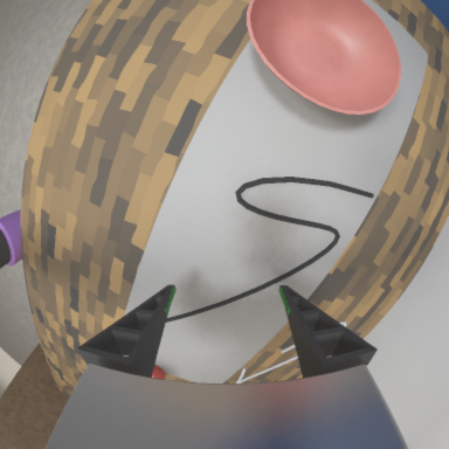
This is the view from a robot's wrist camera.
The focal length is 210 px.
the bowl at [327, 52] left/right from fingers ... 10.6 cm right
fingertip move to the surface at [142, 59] ... 9.0 cm left, 20.8 cm up, 7.7 cm forward
the surface at [30, 197] fingertip range ... 30.6 cm
the bowl depth along approach from the fingertips ... 7.0 cm
gripper tip distance to the surface at [448, 173] ... 36.9 cm
wrist cam up-down from the gripper's centerline to the bowl ... 21.8 cm up
